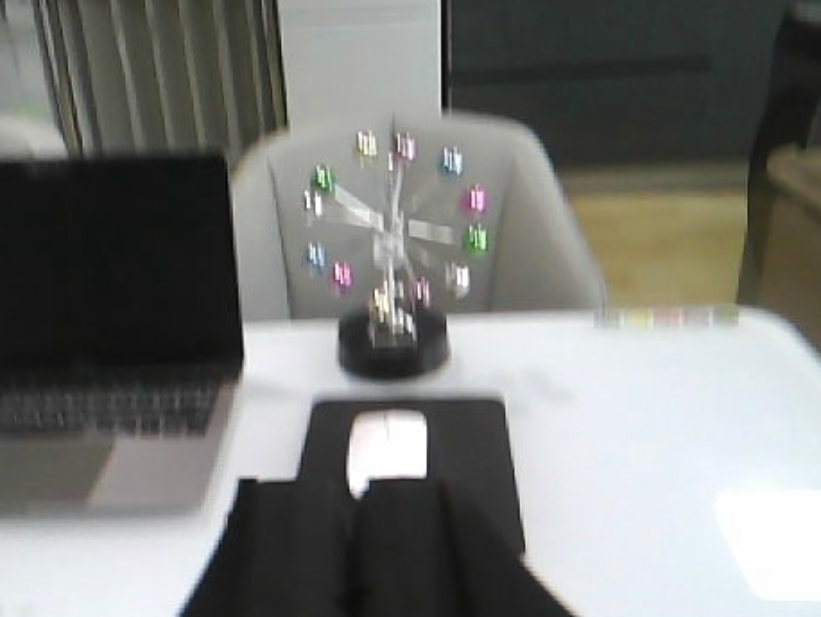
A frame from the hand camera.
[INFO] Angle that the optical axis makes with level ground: 26°
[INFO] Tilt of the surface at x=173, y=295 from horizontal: 83°
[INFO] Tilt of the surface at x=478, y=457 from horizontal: 1°
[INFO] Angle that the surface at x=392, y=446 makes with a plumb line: 88°
